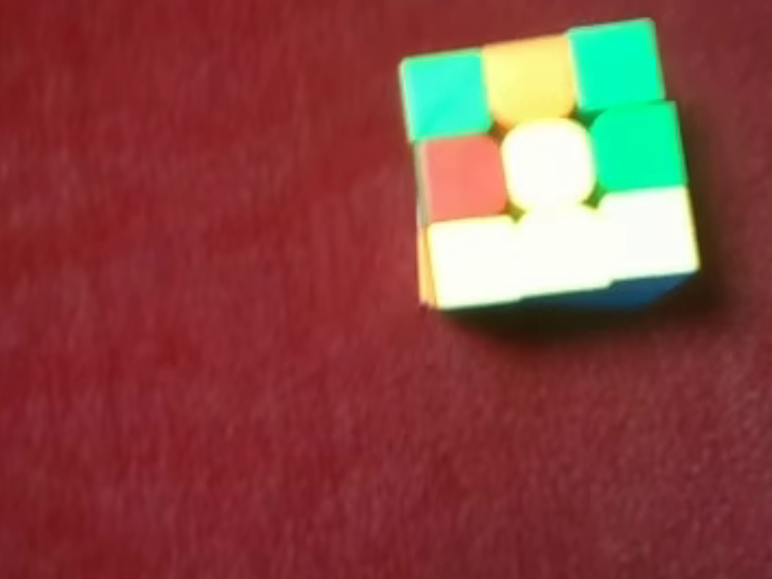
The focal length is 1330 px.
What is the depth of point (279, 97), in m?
0.34
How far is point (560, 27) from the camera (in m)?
0.34
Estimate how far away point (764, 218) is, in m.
0.33
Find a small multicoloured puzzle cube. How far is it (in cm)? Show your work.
Position in the image: (547, 172)
Edges: (419, 192), (682, 156)
Size in the image = √((682 − 419)² + (192 − 156)²) = 265 px
True size ≈ 5.5 cm
Depth = focal length × true size / size in the image = 1330 × 5.5 / 265 = 27.6 cm
